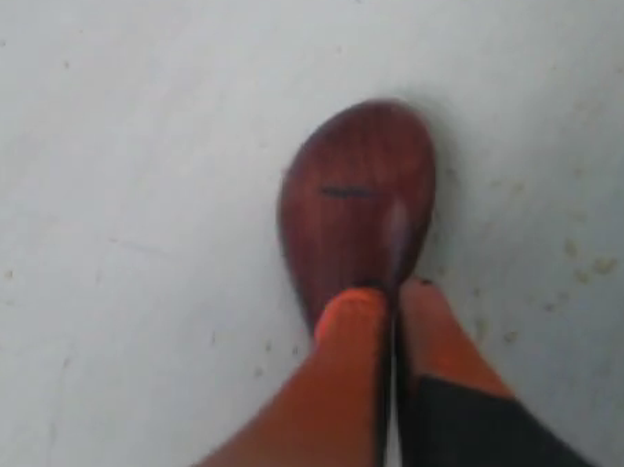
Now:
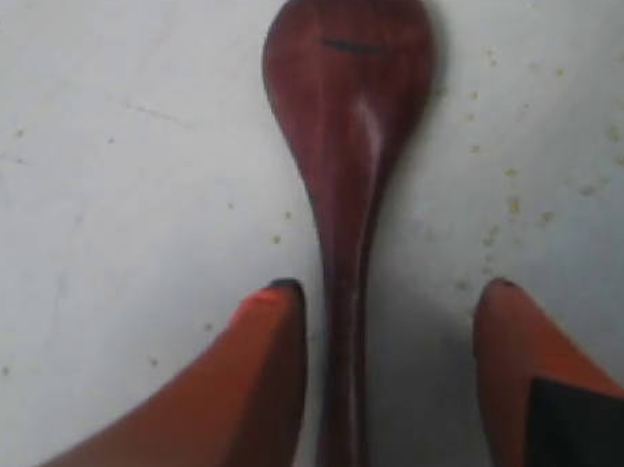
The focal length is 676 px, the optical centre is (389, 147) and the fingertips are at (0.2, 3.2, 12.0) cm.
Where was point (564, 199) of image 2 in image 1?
[528, 315]
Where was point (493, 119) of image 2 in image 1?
[461, 238]
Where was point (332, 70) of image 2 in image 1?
[328, 216]
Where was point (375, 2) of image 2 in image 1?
[369, 142]
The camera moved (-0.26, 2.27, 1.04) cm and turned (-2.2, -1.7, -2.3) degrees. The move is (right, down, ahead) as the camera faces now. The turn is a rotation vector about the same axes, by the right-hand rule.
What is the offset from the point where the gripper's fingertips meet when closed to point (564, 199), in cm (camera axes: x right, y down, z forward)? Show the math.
In image 1: (528, 315)
Lens distortion: small
With the camera's turn undone = (528, 315) rotated by (2.2, 1.7, 2.3) degrees = (541, 294)
Shift in y = 294 − 199 = 95 px
Pixels from centre = 294 − 147 = 147 px
Depth = (focal length × move down − pixels from centre × move ahead) / shift = (676 × 2.27 − 147 × 1.04) / 95 = (1534.52 − 152.88) / 95 = 1381.64 / 95 = 14.5 cm
Right of the camera = (x − centre x) × depth / focal length = (564 − 389) × 14.5 / 676 = 3.8 cm
Down from the camera = (y − centre y) × depth / focal length = (199 − 147) × 14.5 / 676 = 1.1 cm
Offset = (right, down, depth) − fingertips = (3.8, 1.1, 14.5) − (0.2, 3.2, 12.0) = (3.6, -2.1, 2.5) cm
Between the fingers? no
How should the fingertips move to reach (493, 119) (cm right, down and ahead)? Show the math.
In image 1: (461, 238)
Lens distortion: small
With the camera's turn undone = (461, 238) rotated by (2.2, 1.7, 2.3) degrees = (478, 215)
Shift in y = 215 − 119 = 96 px
Pixels from centre = 215 − 147 = 68 px
Depth = (focal length × move down − pixels from centre × move ahead) / shift = (676 × 2.27 − 68 × 1.04) / 96 = (1534.52 − 70.72) / 96 = 1463.8 / 96 = 15.2 cm
Right of the camera = (x − centre x) × depth / focal length = (493 − 389) × 15.2 / 676 = 2.3 cm
Down from the camera = (y − centre y) × depth / focal length = (119 − 147) × 15.2 / 676 = -0.6 cm
Offset = (right, down, depth) − fingertips = (2.3, -0.6, 15.2) − (0.2, 3.2, 12.0) = (2.1, -3.8, 3.2) cm
Between the fingers? no
